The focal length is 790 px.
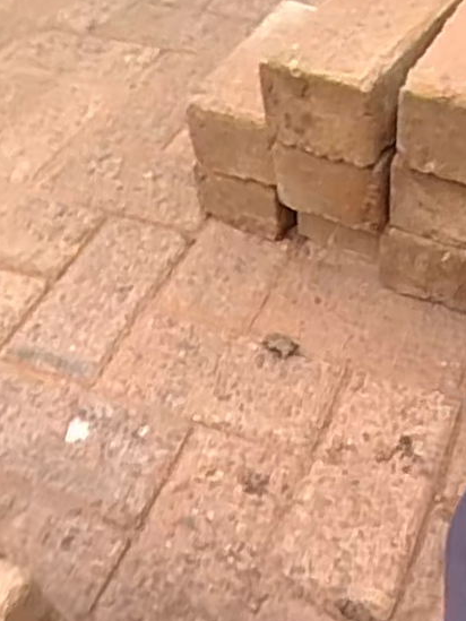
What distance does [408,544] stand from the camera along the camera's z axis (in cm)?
60.1

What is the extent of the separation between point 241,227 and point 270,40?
0.642 feet

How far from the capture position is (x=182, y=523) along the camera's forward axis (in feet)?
2.122

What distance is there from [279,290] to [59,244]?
0.812 ft

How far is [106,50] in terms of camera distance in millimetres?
1125

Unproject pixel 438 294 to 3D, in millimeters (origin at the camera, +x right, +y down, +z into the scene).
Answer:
(197, -15, 737)

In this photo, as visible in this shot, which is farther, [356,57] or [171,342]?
[171,342]

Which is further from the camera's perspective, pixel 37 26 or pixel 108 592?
pixel 37 26

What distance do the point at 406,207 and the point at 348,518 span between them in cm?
26.9

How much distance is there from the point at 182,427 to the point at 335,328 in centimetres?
17.0

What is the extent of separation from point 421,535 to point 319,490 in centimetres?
9.0

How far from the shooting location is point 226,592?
604mm

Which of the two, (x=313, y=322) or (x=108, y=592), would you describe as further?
(x=313, y=322)

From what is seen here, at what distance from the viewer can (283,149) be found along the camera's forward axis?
0.690 m

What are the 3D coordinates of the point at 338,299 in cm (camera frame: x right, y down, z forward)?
(10.5, -1.2, 77.0)

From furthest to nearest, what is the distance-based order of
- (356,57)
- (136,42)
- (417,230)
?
(136,42)
(417,230)
(356,57)

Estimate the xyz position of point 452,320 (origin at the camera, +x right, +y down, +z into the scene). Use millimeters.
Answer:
(211, 10, 736)

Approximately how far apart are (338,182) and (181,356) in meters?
0.220

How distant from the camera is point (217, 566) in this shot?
0.618 m

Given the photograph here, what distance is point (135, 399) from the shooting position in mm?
728

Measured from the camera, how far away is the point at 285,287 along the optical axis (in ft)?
2.613

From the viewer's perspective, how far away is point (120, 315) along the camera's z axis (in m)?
0.791

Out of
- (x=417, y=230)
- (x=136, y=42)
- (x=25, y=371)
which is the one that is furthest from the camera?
(x=136, y=42)
